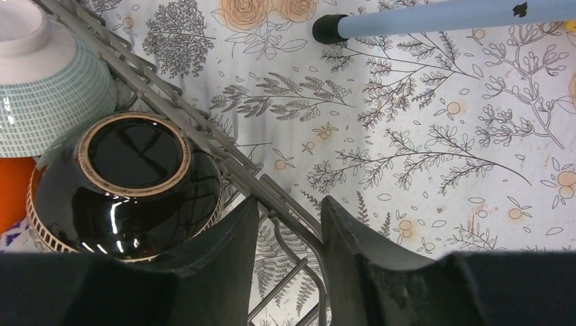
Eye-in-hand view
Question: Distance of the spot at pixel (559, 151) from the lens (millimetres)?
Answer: 208 mm

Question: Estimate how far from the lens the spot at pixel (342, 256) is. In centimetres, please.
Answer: 8.4 cm

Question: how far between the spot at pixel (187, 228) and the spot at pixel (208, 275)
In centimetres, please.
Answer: 8.3 cm

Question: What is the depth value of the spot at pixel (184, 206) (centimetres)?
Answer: 14.0 cm

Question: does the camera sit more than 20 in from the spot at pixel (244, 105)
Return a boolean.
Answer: false

